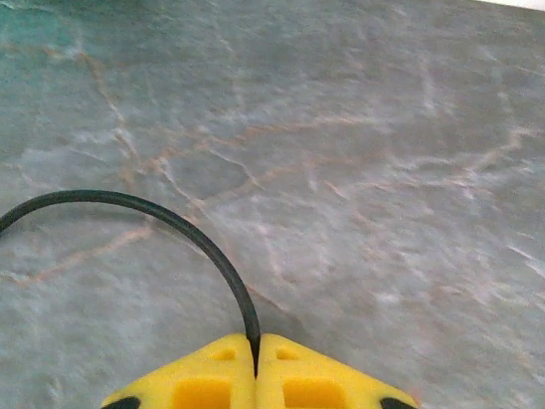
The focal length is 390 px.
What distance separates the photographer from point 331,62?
0.401ft

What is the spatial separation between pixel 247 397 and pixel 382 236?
58mm

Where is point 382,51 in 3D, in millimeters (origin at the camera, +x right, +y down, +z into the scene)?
(34, -48, 123)

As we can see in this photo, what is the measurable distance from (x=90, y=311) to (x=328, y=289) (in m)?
0.06

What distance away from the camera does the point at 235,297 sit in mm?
98

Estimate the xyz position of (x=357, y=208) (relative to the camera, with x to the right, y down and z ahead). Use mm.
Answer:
(23, 1, 107)

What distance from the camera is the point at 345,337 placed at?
0.10 meters

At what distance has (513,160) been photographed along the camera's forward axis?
11.0 cm

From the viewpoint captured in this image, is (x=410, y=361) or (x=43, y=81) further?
(x=43, y=81)

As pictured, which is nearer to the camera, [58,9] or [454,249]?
[454,249]

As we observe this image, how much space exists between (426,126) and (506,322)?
56mm

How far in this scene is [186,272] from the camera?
10.3 centimetres

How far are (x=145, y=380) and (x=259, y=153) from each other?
0.220ft

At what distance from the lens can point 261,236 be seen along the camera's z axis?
4.17 inches

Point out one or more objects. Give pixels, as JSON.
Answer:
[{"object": "loose black cable", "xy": [136, 205]}]

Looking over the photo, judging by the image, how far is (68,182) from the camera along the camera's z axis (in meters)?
0.11

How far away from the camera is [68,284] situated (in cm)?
10.3
